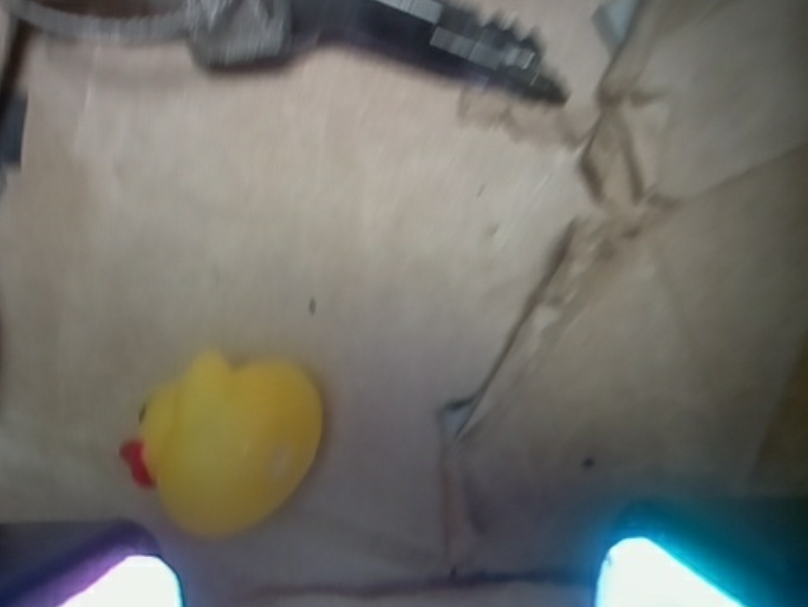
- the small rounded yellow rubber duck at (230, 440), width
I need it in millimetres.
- The small rounded yellow rubber duck at (230, 440): about 33 mm.
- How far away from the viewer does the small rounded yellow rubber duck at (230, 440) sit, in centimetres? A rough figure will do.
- About 9 cm.
